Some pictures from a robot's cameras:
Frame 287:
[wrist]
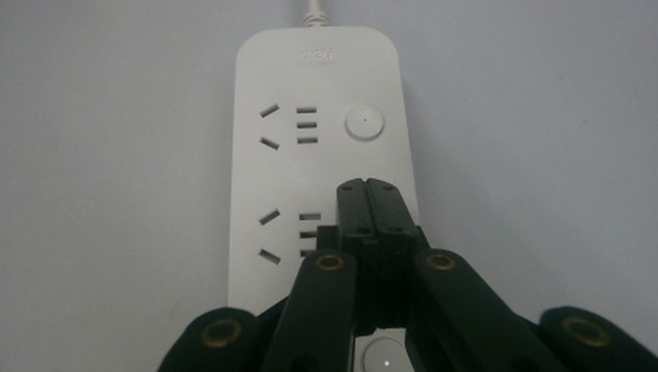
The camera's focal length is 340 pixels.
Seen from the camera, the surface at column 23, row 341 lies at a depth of 5 in.
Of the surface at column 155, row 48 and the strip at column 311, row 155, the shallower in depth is the strip at column 311, row 155.
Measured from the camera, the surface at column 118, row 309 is 5 in away.
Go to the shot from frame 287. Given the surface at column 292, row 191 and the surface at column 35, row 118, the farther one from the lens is the surface at column 35, row 118.
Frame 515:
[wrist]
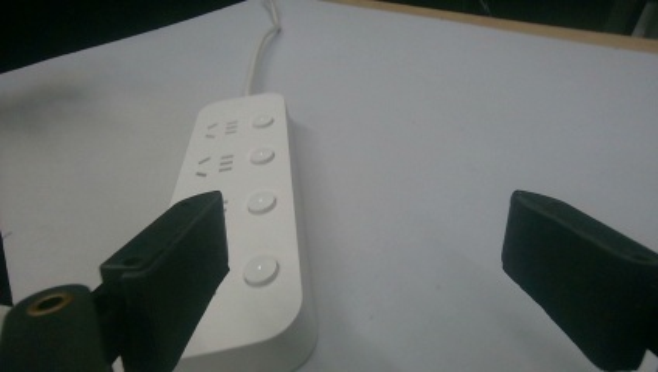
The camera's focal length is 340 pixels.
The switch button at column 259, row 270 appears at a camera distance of 6 in.
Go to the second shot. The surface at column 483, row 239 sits 7 in from the camera.
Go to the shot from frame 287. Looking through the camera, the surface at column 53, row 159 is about 6 in away.
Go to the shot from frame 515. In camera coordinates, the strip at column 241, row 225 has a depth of 6 in.
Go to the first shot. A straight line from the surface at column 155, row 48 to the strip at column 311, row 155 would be 4 in long.
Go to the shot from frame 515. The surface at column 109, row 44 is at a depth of 21 in.
